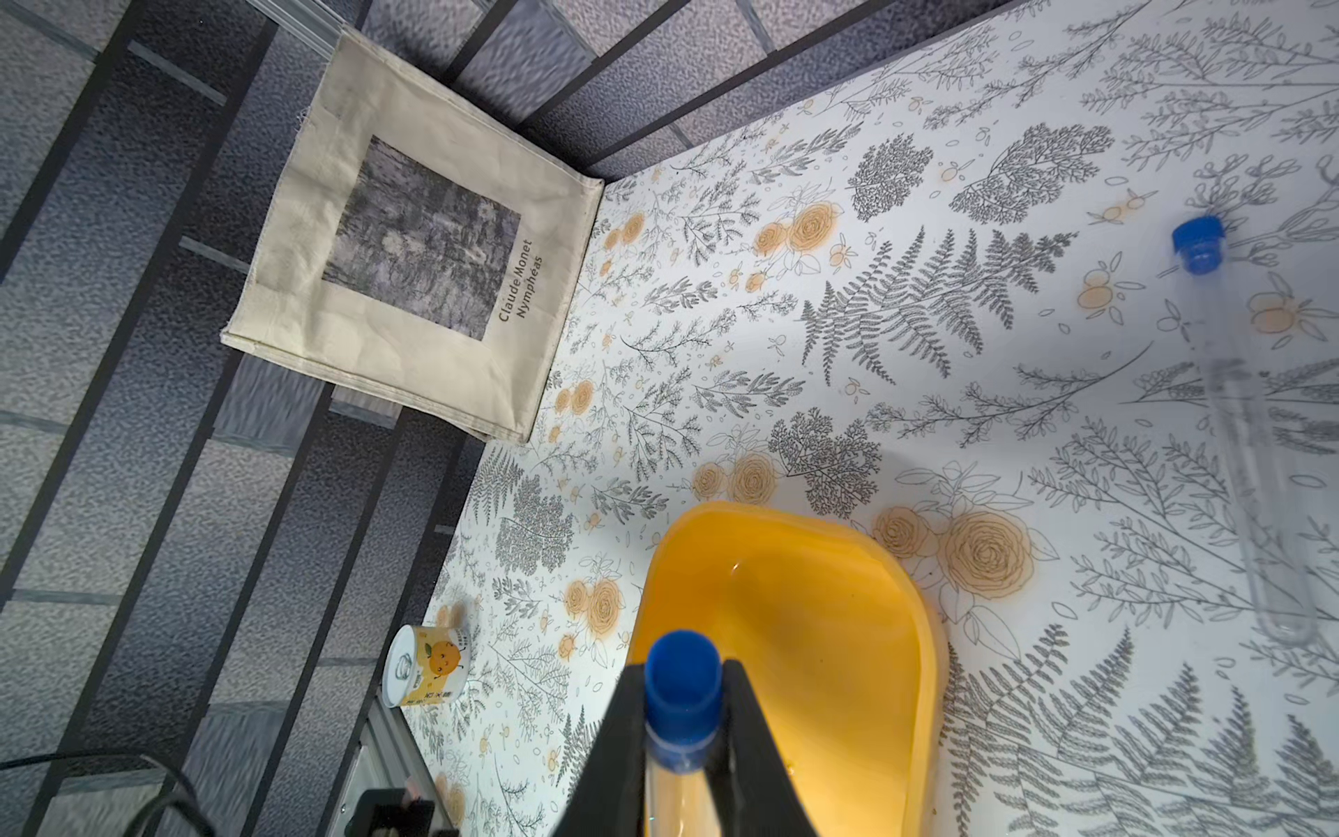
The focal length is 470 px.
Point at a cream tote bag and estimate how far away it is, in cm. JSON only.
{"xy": [420, 251], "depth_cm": 53.4}
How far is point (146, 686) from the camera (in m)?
0.507
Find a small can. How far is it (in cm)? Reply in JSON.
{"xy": [425, 669], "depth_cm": 48.5}
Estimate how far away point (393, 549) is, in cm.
66.5
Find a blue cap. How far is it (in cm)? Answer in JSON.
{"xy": [1197, 239], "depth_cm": 20.0}
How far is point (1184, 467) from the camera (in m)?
0.194
